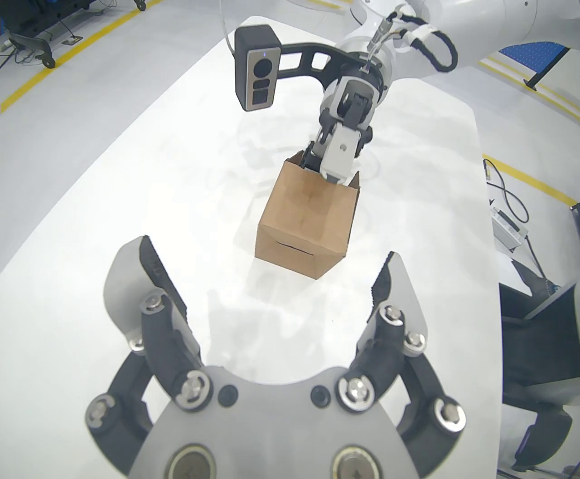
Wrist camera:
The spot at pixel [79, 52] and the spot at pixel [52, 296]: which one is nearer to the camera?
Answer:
the spot at pixel [52, 296]
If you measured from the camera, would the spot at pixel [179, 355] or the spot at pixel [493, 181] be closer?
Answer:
the spot at pixel [179, 355]
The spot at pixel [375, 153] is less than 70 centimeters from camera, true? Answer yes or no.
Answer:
yes
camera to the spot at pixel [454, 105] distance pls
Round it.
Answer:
around 49 centimeters
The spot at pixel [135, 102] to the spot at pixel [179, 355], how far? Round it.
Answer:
around 158 centimeters
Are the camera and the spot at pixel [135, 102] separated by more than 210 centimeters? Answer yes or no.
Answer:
no
